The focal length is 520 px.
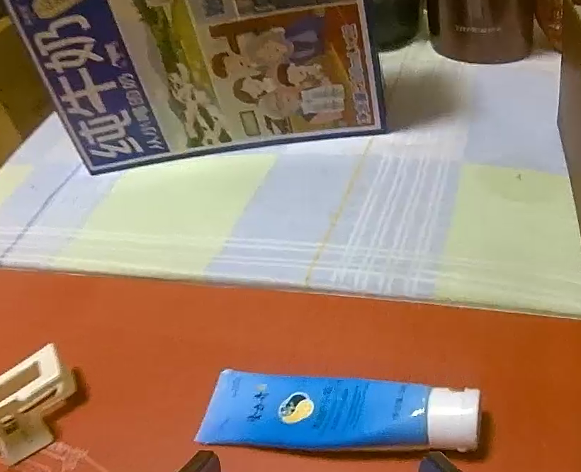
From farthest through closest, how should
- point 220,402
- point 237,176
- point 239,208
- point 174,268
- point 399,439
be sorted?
point 237,176 > point 239,208 > point 174,268 > point 220,402 > point 399,439

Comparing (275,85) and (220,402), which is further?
(275,85)

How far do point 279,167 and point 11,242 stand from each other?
254 millimetres

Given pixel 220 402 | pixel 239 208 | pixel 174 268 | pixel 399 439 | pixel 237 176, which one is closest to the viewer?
pixel 399 439

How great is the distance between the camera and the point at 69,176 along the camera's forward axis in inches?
19.64

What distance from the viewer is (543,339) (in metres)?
0.255

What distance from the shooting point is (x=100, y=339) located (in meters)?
0.328

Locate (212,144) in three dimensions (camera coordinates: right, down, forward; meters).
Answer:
(-0.066, -0.080, 0.450)

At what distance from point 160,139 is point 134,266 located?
0.440 feet

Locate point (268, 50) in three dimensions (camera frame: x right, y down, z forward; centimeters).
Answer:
(-1.7, -14.1, 38.4)

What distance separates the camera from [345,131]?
0.426 m

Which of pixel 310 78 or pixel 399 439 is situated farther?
pixel 310 78

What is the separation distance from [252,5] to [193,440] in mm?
292

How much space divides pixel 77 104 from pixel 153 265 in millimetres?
176

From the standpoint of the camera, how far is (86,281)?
375mm

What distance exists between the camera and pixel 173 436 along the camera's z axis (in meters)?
0.261

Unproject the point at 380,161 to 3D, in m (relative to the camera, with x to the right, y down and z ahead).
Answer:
(0.067, -0.058, 0.397)

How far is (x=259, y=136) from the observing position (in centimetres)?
44.0

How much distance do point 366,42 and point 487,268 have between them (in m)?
0.187

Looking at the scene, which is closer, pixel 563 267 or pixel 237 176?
pixel 563 267

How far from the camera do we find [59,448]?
0.883 ft

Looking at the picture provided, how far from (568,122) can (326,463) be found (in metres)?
0.286

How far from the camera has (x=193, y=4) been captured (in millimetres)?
361
